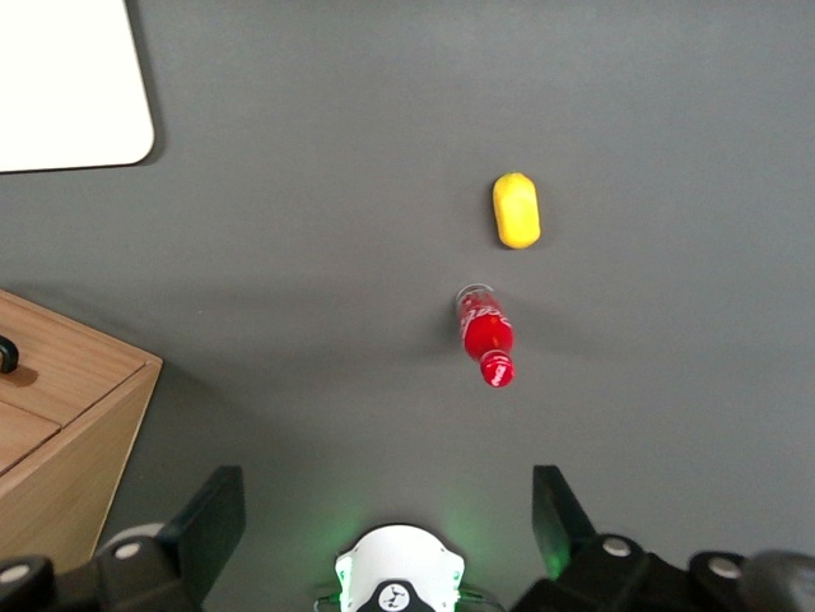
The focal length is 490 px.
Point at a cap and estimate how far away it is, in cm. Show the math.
Pixel: (497, 364)
Edges: (491, 350), (503, 385)
Span in pixels = sqrt((503 - 491)^2 + (385 - 350)^2) = 37 px
Actual span: about 3.2 cm
Depth = focal length * actual span / span in pixels = 490 * 3.2 / 37 = 42.4 cm
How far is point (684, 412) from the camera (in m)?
0.648
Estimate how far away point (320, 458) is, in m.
0.669
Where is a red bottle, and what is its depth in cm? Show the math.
Pixel: (485, 325)
Edges: (462, 341), (510, 329)
Span in pixels = sqrt((510 - 462)^2 + (341 - 329)^2) = 49 px
Actual span: about 4.8 cm
Depth = focal length * actual span / span in pixels = 490 * 4.8 / 49 = 48.0 cm
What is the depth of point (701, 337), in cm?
61.3
